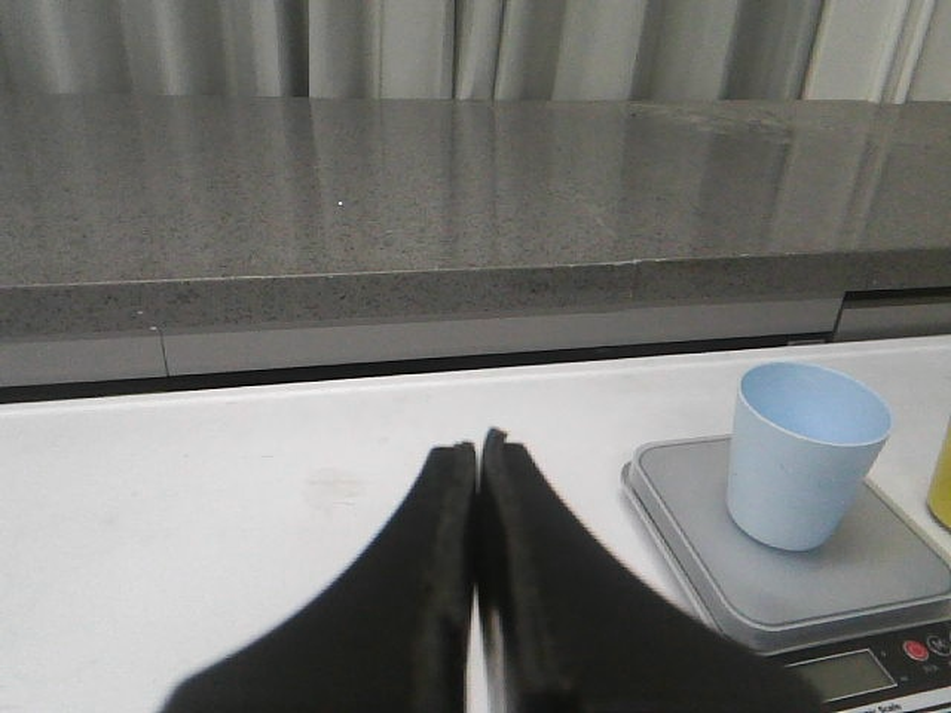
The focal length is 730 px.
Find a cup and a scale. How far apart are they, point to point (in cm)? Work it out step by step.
Cup: pixel (820, 453), depth ≈ 35.5 cm
Scale: pixel (850, 612), depth ≈ 36.6 cm
Offset across the image ≈ 8.3 cm
Depth offset = 36.6 − 35.5 = 1.1 cm
Straight-line distance = √(offset across the image² + depth offset²) = √(8.3² + 1.1²) = 8.4 cm
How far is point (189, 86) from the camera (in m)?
1.045
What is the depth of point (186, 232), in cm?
60.1
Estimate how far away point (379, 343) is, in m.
0.589
